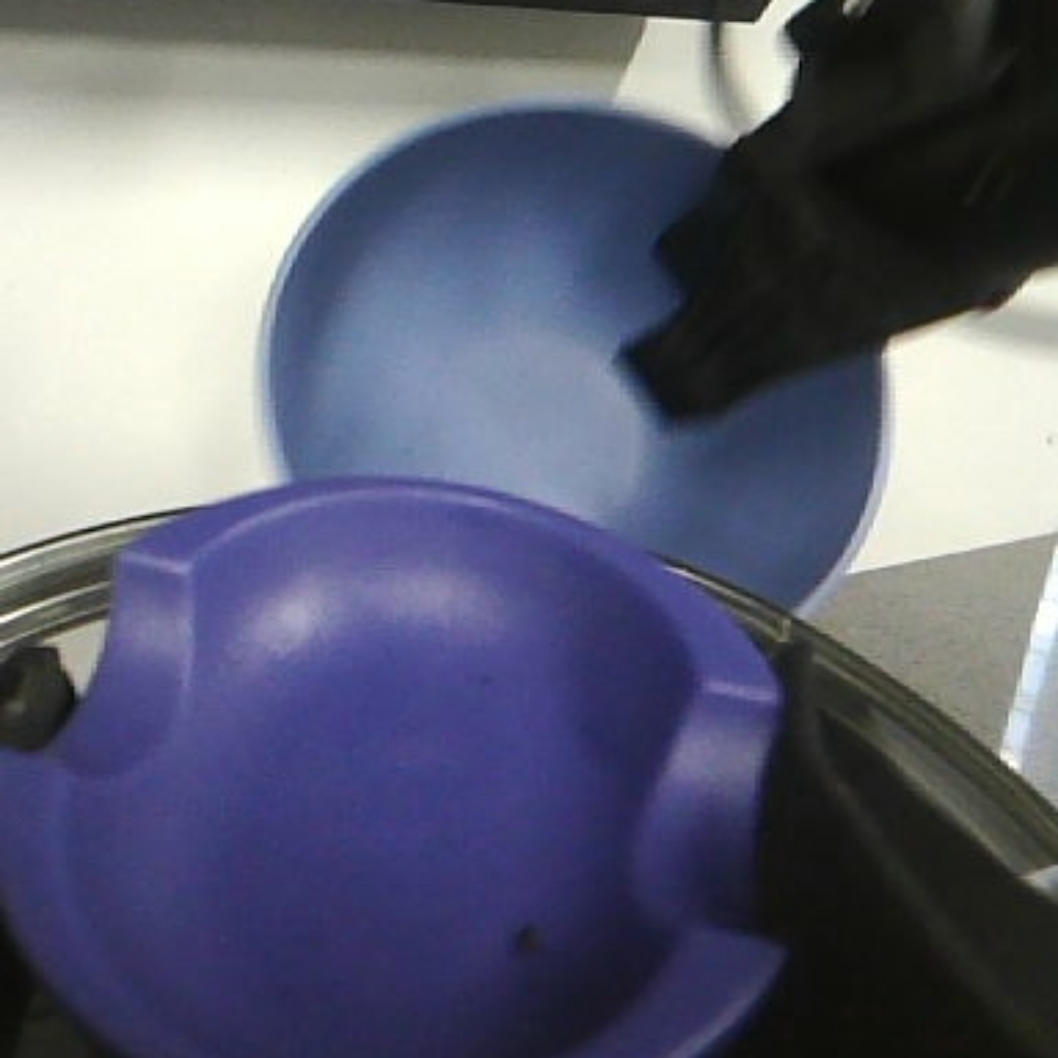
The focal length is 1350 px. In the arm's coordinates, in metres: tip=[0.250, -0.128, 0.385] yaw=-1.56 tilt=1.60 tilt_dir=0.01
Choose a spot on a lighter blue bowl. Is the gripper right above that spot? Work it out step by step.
Lighter blue bowl: at (461, 296)
Where the gripper would land: (393, 752)
Offset right in the image ≈ 0.022 m
Offset up in the image ≈ 0.240 m
Image right, in the arm's axes = (cos(yaw), sin(yaw)) = (cos(-1.56), sin(-1.56)) = (0.011, -1.000)
Image up, in the arm's axes = (-sin(yaw), cos(yaw)) = (1.000, 0.011)
Move = offset right * image right + offset up * image up = 0.022 * (0.011, -1.000) + 0.240 * (1.000, 0.011) = (0.240, -0.019) m
Goal = tip + move = (0.250, -0.128) + (0.240, -0.019) = (0.490, -0.147) m
Length of the move = sqrt(0.240^2 + (-0.019)^2) = 0.241 m
Lined up (within 0.02 m)? 0.241 >= 0.02, so no
